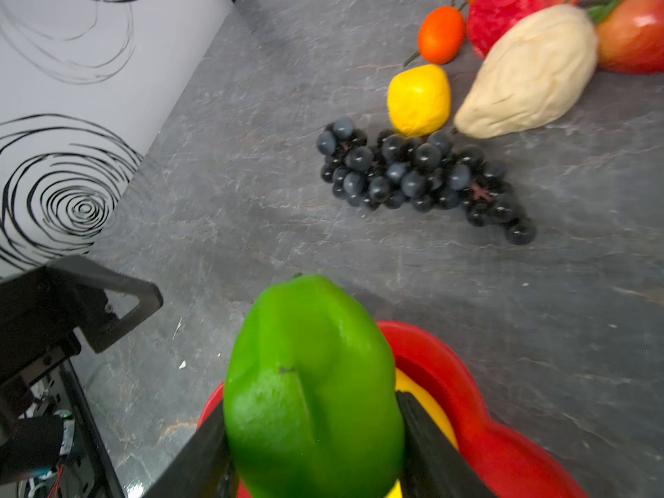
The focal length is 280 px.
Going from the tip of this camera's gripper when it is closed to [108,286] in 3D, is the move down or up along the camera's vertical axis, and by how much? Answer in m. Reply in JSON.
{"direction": "up", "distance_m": 0.028}

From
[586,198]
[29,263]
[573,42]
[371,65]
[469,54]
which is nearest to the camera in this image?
[573,42]

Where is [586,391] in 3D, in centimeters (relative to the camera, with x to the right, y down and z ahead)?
(15.0, 7.9, 17.3)

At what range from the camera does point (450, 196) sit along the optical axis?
22.2cm

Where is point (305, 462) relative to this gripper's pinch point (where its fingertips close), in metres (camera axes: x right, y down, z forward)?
(-0.002, -0.005, -0.032)

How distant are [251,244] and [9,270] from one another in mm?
517

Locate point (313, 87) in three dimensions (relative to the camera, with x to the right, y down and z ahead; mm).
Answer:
(-27, -202, 371)

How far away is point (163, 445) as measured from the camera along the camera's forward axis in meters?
0.289

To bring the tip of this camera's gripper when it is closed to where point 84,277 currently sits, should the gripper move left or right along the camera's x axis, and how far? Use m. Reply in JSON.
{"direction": "left", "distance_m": 0.154}

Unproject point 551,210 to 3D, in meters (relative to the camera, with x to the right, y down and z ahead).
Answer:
(0.158, -0.026, 0.211)

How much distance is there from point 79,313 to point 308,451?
0.206 meters

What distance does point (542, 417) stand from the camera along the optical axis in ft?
0.582

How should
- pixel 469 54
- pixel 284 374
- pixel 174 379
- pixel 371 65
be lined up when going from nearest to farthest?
pixel 284 374 → pixel 469 54 → pixel 174 379 → pixel 371 65

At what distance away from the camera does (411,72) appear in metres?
0.237

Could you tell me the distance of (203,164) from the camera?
42.6cm

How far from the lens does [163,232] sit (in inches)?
16.39

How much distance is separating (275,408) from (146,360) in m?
0.370

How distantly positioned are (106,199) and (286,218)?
486 millimetres

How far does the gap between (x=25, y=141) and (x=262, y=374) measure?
0.659 meters

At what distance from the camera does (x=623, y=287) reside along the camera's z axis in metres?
0.181

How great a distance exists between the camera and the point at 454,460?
66mm

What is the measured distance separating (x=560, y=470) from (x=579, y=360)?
0.074 metres

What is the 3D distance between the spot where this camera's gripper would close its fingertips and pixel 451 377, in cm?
10.0

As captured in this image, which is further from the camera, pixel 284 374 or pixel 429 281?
pixel 429 281

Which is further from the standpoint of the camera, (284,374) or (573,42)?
(573,42)

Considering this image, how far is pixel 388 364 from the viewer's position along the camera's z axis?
0.081m

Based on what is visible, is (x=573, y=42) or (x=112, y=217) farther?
(x=112, y=217)
